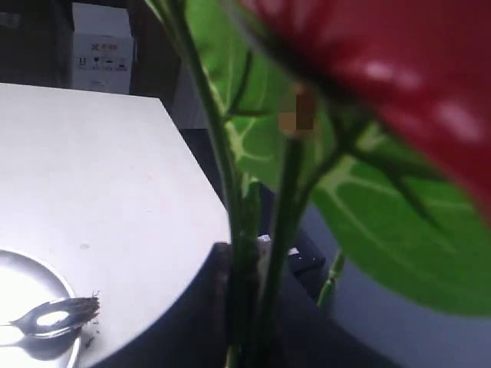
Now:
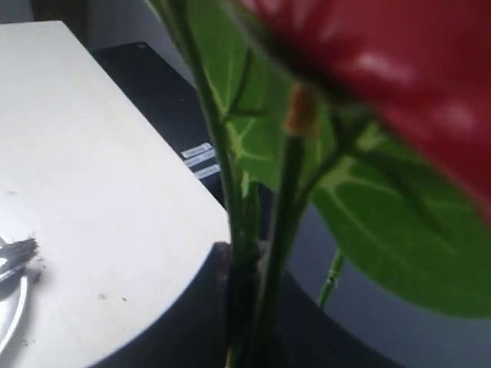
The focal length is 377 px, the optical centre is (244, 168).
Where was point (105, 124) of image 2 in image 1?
[182, 194]
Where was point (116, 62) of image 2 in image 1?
[194, 140]
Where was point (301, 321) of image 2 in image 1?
on the gripper
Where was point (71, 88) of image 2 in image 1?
[158, 156]
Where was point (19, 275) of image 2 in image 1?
[74, 335]
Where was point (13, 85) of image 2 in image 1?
[108, 145]
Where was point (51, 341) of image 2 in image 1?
out of view
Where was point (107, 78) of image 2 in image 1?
[190, 152]
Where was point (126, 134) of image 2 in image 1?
[200, 207]
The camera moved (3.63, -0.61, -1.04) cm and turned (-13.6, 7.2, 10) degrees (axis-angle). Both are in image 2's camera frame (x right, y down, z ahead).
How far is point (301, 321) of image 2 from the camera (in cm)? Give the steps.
Match in image 1: it moves with the camera, so can't triangulate
Depth ≈ 7.4 cm
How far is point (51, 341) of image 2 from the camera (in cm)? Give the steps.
Match in image 1: out of view, so can't triangulate
Depth ≈ 32.4 cm
